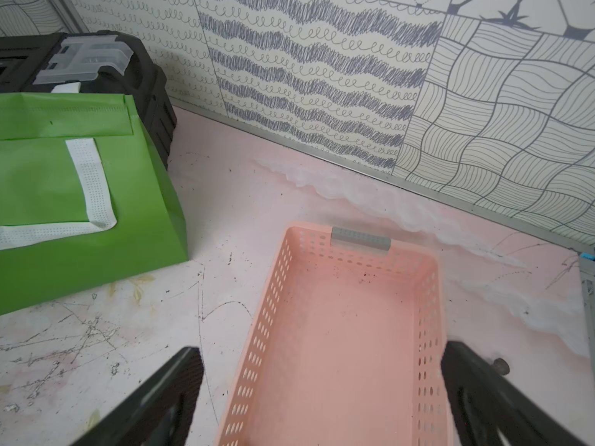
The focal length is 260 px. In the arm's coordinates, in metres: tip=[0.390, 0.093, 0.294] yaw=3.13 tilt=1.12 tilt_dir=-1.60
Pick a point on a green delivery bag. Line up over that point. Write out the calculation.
Green delivery bag: pixel (68, 213)
Where the gripper would land: (309, 403)
Gap right in the image: about -0.275 m
Gap up in the image: about 0.150 m
Image right, in the arm's axes = (cos(yaw), sin(yaw)) = (cos(3.13), sin(3.13)) = (-1.000, 0.012)
Image up, in the arm's axes = (-sin(yaw), cos(yaw)) = (-0.012, -1.000)
Move = gap right * image right + gap up * image up = -0.275 * (-1.000, 0.012) + 0.150 * (-0.012, -1.000) = (0.273, -0.153) m
Target = tip + move = (0.390, 0.093) + (0.273, -0.153) = (0.663, -0.060) m
Distance to move = sqrt(0.273^2 + (-0.153)^2) = 0.313 m
Lined up already (within 0.02 m)? 0.313 >= 0.02, so no
